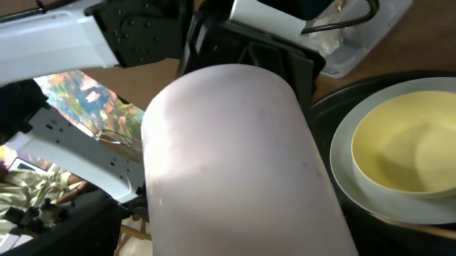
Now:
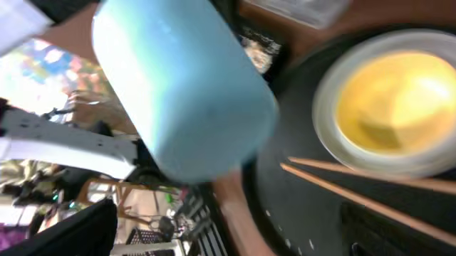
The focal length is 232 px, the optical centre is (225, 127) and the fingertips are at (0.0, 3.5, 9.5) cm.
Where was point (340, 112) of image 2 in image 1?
[355, 148]
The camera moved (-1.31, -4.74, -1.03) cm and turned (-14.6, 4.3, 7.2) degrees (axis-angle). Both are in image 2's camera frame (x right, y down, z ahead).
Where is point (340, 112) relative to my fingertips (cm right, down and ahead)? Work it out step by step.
In image 1: (355, 148)
Lens distortion: small
Corrected for the turn = (355, 148) rotated by (14.6, -4.3, -7.2) degrees = (333, 74)
Disparity in y = 74 - 112 = -38 px
Pixels from centre = 74 - 127 = -53 px
Depth = (focal length * move down - pixels from centre * move ahead) / disparity = (232 * (-4.74) - (-53) * (-1.03)) / (-38) = (-1099.68 - 54.59) / (-38) = -1154.27 / (-38) = 30.4 cm
Right of the camera = (x - centre x) * depth / focal length = (340 - 225) * 30.4 / 232 = 15.1 cm
Down from the camera = (y - centre y) * depth / focal length = (112 - 127) * 30.4 / 232 = -2.0 cm
Offset = (right, down, depth) - fingertips = (15.1, -2.0, 30.4) - (0.0, 3.5, 9.5) = (15.1, -5.5, 20.9) cm
Between the fingers? no
